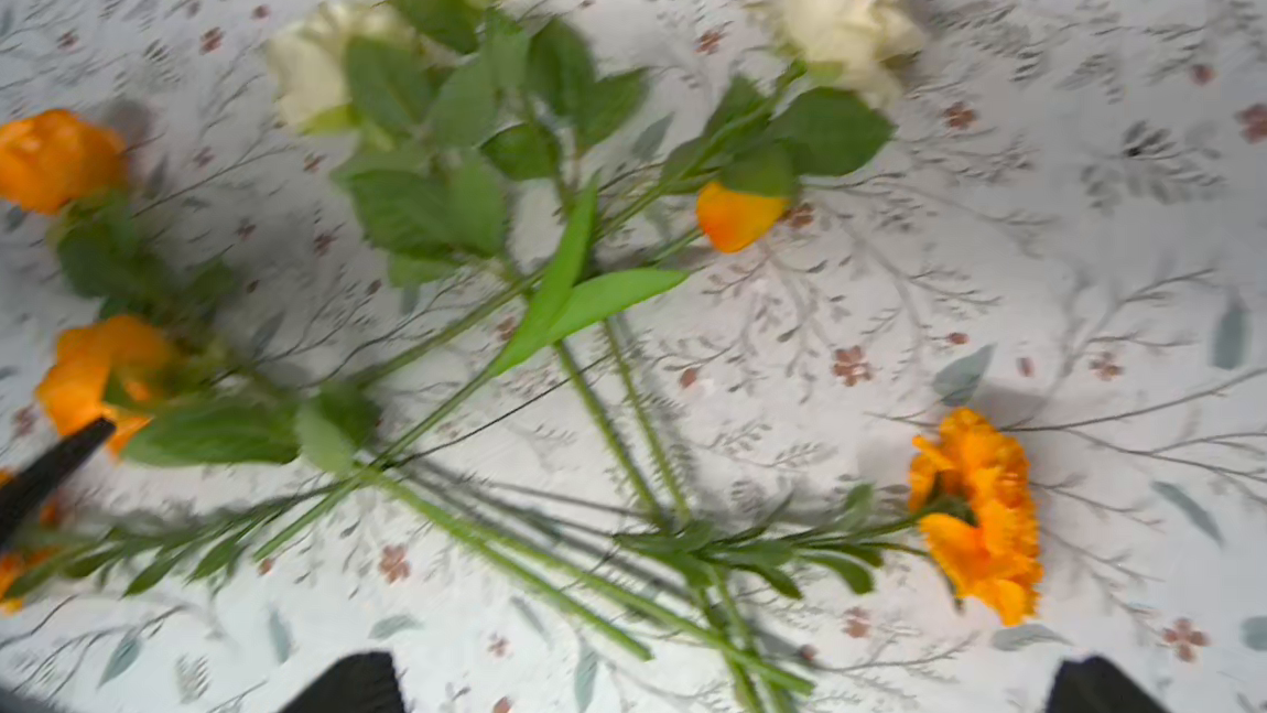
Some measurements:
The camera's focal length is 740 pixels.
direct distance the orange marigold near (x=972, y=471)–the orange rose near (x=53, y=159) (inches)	21.3
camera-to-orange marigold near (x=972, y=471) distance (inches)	11.6
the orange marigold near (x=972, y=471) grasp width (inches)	1.6
